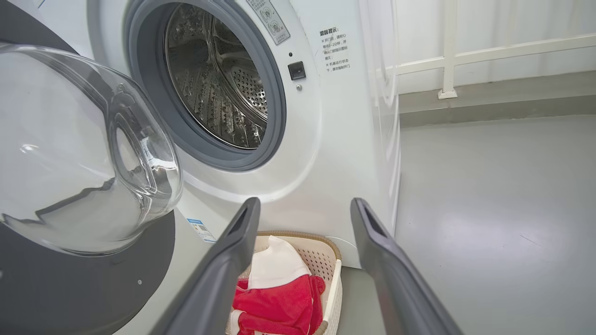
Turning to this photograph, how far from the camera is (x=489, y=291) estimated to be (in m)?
0.46

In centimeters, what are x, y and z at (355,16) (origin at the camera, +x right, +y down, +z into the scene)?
(6.5, -18.8, 24.9)

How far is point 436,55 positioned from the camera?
3.431 ft

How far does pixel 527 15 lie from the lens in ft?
2.79

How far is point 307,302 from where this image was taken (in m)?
0.46

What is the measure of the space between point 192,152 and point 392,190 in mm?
481

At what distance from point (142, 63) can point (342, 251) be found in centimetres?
58.0

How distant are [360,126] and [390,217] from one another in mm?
276

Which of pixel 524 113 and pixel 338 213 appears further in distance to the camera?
pixel 524 113

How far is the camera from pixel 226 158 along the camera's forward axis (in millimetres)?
532

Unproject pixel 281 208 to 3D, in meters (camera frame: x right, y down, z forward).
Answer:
(-0.034, 0.048, 0.511)

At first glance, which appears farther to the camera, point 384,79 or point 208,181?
point 208,181

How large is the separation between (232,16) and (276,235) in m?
0.44

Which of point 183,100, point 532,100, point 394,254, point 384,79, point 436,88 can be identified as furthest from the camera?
point 436,88

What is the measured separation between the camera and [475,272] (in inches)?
19.52

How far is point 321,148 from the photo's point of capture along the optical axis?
1.226 feet

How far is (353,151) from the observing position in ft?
1.17

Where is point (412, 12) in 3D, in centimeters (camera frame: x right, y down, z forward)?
(51.9, -77.7, 99.5)

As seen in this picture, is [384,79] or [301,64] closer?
[301,64]

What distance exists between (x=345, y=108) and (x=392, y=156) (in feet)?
0.98

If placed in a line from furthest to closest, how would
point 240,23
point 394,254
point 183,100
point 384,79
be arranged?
point 183,100 → point 384,79 → point 240,23 → point 394,254

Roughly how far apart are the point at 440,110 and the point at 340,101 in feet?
3.08

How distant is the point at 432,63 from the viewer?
1038 millimetres
